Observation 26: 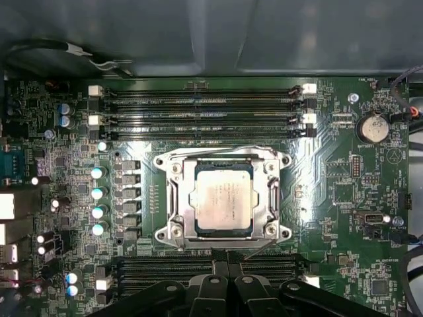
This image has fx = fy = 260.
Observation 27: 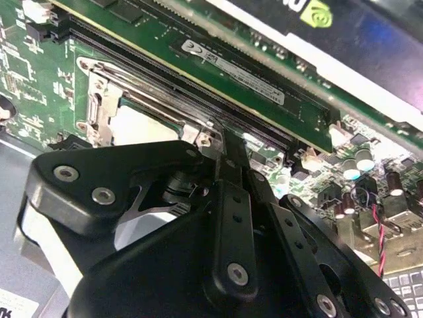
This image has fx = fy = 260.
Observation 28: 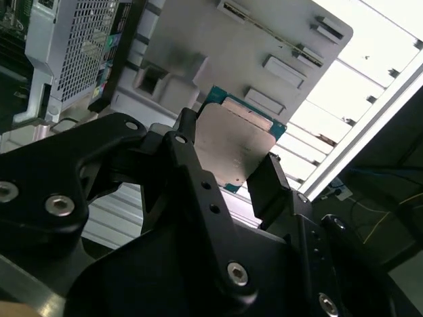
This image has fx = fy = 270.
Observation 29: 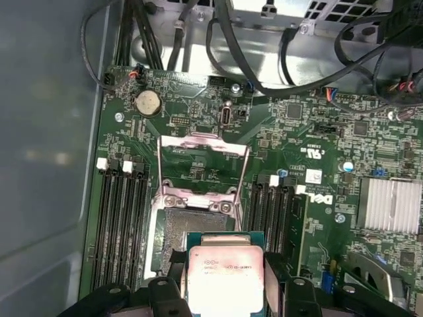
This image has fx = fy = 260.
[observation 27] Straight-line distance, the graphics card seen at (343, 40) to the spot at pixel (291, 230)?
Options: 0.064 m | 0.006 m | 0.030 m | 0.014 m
0.064 m
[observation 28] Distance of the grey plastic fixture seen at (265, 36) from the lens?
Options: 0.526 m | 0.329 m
0.329 m
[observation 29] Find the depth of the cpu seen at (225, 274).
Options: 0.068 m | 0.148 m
0.148 m
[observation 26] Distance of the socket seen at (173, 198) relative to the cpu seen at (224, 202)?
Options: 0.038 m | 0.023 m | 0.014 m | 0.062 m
0.038 m
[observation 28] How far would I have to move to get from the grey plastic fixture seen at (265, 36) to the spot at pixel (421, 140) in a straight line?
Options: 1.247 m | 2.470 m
1.247 m
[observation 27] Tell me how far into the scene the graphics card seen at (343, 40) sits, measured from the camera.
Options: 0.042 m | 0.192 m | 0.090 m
0.042 m
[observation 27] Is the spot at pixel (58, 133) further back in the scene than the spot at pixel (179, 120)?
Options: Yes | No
Yes
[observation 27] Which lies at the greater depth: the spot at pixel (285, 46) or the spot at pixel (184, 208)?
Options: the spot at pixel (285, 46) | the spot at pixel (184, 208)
the spot at pixel (184, 208)
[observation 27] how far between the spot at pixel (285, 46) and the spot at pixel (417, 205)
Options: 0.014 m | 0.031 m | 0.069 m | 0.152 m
0.152 m
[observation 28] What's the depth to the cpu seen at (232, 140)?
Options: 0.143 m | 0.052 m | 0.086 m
0.143 m
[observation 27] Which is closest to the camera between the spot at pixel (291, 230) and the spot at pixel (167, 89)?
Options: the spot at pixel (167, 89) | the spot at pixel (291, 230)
the spot at pixel (291, 230)
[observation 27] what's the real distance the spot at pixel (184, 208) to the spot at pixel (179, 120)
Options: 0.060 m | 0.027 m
0.060 m
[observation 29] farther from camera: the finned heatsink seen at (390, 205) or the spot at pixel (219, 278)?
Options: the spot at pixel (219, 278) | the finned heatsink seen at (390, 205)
the finned heatsink seen at (390, 205)
